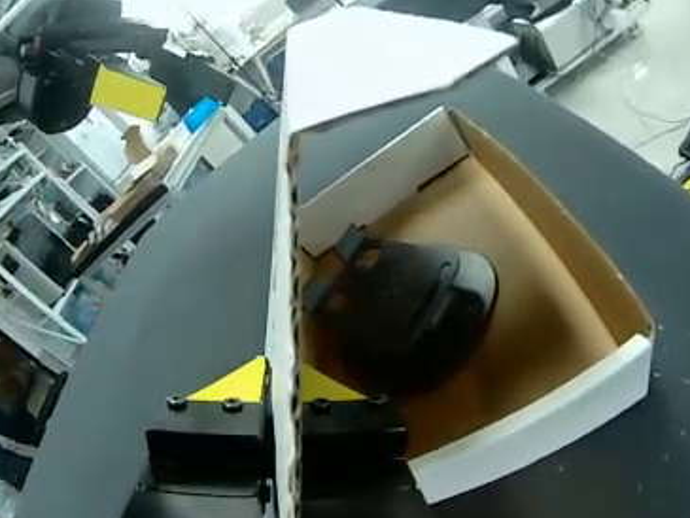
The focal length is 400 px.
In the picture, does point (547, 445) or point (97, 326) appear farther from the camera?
point (97, 326)

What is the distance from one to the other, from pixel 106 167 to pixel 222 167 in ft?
10.870

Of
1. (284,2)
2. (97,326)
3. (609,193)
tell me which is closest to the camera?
(609,193)

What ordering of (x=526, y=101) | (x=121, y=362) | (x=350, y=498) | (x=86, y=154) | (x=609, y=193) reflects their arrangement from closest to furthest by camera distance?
(x=350, y=498)
(x=609, y=193)
(x=526, y=101)
(x=121, y=362)
(x=86, y=154)

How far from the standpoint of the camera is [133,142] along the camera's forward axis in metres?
1.467

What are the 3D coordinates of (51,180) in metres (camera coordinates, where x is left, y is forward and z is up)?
(2.498, 2.705, 0.641)

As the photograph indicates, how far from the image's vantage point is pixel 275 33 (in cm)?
370.0

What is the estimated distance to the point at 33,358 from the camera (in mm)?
2395

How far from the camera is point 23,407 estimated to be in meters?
1.250

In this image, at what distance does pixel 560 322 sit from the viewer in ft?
0.504

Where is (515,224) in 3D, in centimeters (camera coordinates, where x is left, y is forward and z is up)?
(-9.4, 20.5, 1.7)

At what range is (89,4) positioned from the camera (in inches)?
7.86

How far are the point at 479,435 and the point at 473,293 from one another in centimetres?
8.6

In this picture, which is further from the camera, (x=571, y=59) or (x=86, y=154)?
(x=86, y=154)

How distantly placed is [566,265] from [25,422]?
1865mm

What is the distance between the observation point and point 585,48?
4.160ft

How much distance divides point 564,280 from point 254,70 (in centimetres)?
426.3

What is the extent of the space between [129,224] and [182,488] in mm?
1552

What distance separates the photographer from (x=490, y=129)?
275 millimetres

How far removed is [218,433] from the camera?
2.73 inches

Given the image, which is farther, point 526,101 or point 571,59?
point 571,59

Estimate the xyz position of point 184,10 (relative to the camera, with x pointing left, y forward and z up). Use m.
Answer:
(1.694, 3.530, 2.764)

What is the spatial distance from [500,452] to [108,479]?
1.065ft
